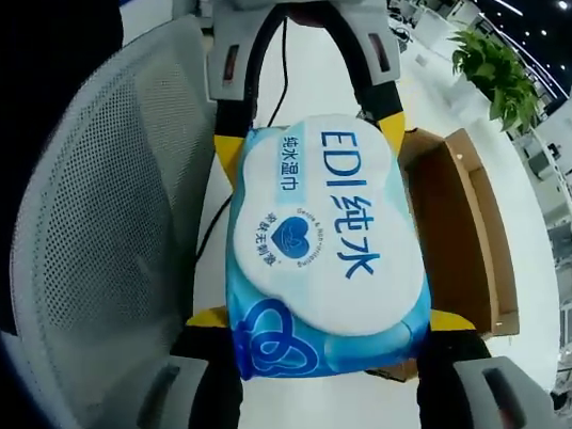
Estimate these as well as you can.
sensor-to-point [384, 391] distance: 19.2 centimetres
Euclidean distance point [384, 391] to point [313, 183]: 27.1 centimetres
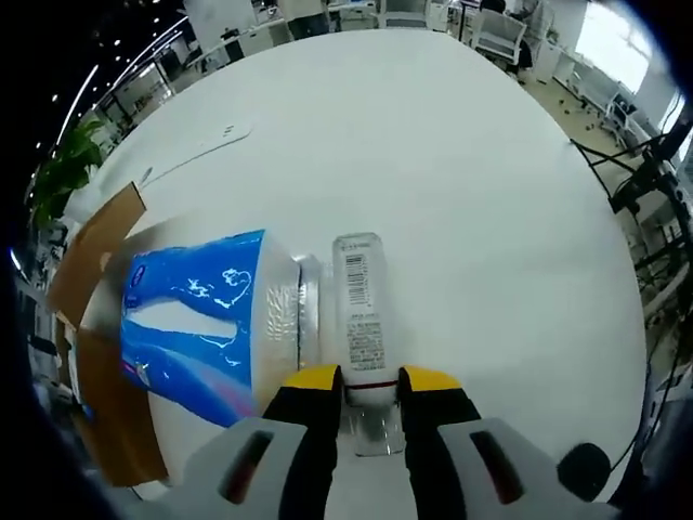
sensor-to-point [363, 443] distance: 9.5 centimetres
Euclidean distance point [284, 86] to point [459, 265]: 34.1 centimetres
